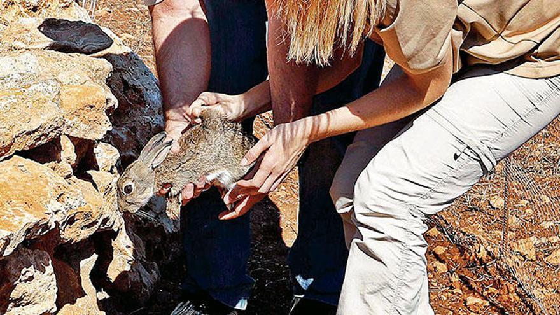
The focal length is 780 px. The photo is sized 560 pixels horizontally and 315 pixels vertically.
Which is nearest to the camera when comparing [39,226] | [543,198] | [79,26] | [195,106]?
[39,226]

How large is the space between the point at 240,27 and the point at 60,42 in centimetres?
68

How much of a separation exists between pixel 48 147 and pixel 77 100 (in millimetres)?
169

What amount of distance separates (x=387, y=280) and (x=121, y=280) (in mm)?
1175

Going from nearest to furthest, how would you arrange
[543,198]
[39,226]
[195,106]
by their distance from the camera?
[39,226], [195,106], [543,198]

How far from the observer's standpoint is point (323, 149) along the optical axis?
8.54 feet

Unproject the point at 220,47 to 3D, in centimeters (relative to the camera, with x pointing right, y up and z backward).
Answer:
(-19, 35, -250)

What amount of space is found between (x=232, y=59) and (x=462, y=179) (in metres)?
0.85

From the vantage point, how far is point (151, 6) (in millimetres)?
2469

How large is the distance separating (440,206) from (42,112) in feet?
3.54

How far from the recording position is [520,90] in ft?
6.64

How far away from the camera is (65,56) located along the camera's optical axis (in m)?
2.57

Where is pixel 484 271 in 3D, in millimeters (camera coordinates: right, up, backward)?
(857, -477, -3283)

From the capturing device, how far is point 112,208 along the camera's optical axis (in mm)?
2477

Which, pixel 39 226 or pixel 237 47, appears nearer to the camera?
pixel 39 226

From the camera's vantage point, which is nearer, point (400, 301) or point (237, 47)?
point (400, 301)

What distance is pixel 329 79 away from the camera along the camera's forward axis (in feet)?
7.62

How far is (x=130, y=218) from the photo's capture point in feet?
9.64

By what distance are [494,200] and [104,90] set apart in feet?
6.73

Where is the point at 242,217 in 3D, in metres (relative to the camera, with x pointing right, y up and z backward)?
(-0.13, -0.20, -2.66)

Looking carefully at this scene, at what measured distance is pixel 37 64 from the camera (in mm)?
2367

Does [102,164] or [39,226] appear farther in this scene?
[102,164]

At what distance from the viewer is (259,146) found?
85.0 inches
